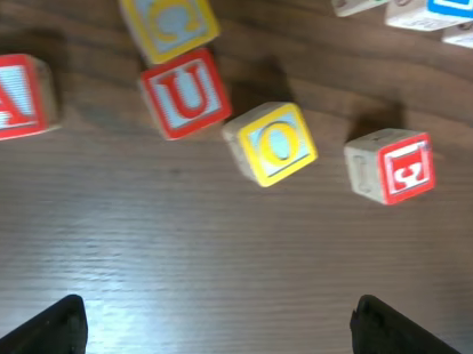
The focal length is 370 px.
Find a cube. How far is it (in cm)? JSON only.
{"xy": [387, 154], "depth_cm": 17.9}
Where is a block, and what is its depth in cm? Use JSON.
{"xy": [267, 137], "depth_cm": 16.4}
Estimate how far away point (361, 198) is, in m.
0.22
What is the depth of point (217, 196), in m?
0.20
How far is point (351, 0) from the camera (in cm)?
17.5
